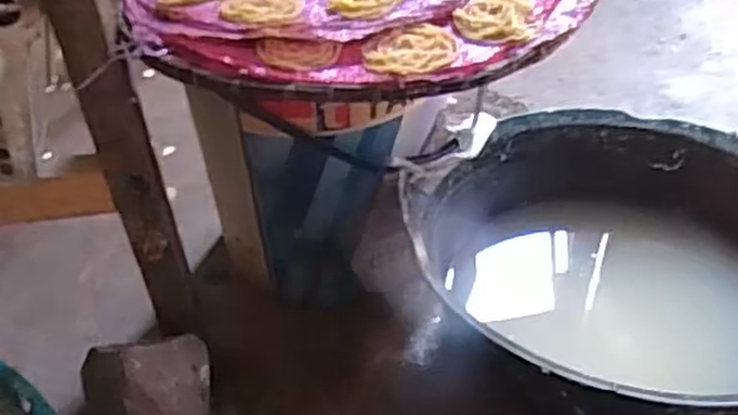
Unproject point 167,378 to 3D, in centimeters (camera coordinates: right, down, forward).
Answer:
(-19.0, 16.0, 70.7)

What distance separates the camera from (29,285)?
98.6cm

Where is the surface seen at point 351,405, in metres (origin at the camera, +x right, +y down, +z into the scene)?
(-0.020, 0.213, 0.824)

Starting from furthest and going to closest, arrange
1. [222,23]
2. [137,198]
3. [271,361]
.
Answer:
[271,361], [137,198], [222,23]

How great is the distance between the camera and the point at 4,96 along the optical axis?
636 millimetres

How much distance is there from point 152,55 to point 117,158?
134mm

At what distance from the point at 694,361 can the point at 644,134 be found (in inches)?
10.11

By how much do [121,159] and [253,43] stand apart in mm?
192

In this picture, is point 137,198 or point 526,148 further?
point 526,148

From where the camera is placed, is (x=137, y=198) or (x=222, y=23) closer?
(x=222, y=23)

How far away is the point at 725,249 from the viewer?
2.982 ft

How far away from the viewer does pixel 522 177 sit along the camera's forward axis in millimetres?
936

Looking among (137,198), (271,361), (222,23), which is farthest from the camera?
(271,361)

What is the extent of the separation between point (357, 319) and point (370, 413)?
138 millimetres

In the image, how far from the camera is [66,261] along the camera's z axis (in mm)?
1026

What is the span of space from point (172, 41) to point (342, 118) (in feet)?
0.644

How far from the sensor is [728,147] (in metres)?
0.901

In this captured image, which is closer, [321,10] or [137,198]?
[321,10]

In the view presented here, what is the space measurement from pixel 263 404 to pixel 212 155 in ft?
0.928

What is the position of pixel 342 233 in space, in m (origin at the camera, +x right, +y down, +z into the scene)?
(-0.032, 0.031, 0.874)

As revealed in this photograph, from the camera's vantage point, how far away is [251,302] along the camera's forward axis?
0.945 m

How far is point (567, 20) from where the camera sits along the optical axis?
2.068 ft

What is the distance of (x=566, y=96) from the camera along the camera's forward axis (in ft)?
4.377
